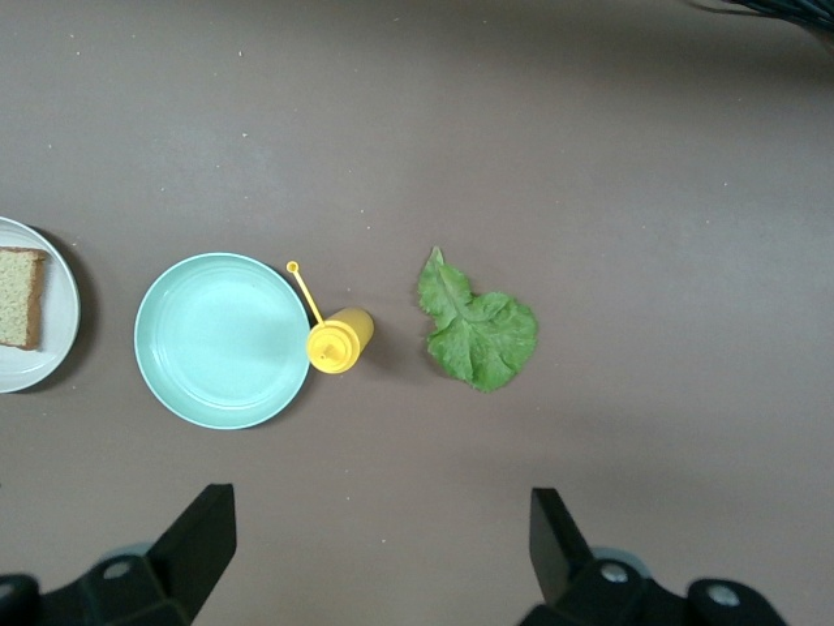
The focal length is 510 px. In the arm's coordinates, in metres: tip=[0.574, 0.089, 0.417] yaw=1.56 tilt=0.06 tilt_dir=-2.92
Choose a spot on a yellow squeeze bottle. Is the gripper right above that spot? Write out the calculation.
Yellow squeeze bottle: pixel (336, 339)
Where the gripper would land: (412, 344)
Error right in the image ≈ -0.061 m
Error up in the image ≈ 0.023 m
Image right, in the arm's axes = (cos(yaw), sin(yaw)) = (cos(1.56), sin(1.56)) = (0.011, 1.000)
Image up, in the arm's axes = (-sin(yaw), cos(yaw)) = (-1.000, 0.011)
Move = error right × image right + error up × image up = -0.061 × (0.011, 1.000) + 0.023 × (-1.000, 0.011) = (-0.024, -0.061) m
Target = tip + move = (0.574, 0.089) + (-0.024, -0.061) = (0.550, 0.028) m
Distance to move = √((-0.024)² + (-0.061)²) = 0.066 m
Lined up (within 0.02 m)? 0.066 ≥ 0.02, so no
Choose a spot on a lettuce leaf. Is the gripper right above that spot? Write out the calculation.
Lettuce leaf: pixel (482, 342)
Where the gripper would land: (412, 344)
Error right in the image ≈ 0.080 m
Error up in the image ≈ 0.004 m
Image right, in the arm's axes = (cos(yaw), sin(yaw)) = (cos(1.56), sin(1.56)) = (0.011, 1.000)
Image up, in the arm's axes = (-sin(yaw), cos(yaw)) = (-1.000, 0.011)
Move = error right × image right + error up × image up = 0.080 × (0.011, 1.000) + 0.004 × (-1.000, 0.011) = (-0.003, 0.080) m
Target = tip + move = (0.574, 0.089) + (-0.003, 0.080) = (0.571, 0.169) m
Distance to move = √((-0.003)² + 0.080²) = 0.080 m
Lined up (within 0.02 m)? 0.080 ≥ 0.02, so no
